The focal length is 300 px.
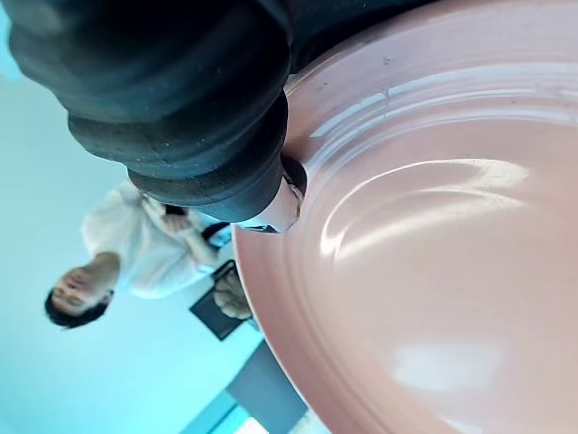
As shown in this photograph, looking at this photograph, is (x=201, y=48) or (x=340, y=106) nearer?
(x=201, y=48)

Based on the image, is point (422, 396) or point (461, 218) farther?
point (422, 396)

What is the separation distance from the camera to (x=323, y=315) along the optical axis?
176 mm

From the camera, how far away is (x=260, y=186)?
79mm

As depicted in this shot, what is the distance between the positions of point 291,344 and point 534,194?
0.14 metres

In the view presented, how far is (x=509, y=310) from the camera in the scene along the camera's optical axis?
0.408ft

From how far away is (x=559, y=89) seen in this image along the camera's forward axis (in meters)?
0.09

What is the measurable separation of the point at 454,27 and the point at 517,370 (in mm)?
140

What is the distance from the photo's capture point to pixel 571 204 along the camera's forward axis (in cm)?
10.0

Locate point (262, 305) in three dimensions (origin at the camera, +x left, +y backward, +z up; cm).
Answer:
(1.5, -17.0, -5.1)

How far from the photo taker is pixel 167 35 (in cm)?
4.0

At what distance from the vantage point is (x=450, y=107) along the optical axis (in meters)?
0.10

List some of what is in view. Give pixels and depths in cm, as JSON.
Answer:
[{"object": "pink plate", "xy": [450, 225], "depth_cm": 12.2}]

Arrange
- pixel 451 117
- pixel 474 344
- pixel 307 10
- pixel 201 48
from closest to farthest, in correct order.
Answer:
pixel 201 48
pixel 307 10
pixel 451 117
pixel 474 344

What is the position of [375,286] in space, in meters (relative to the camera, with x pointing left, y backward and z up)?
(-0.046, -0.158, -0.037)

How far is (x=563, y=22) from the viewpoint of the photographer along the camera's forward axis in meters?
0.07

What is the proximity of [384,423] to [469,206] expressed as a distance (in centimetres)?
13.2
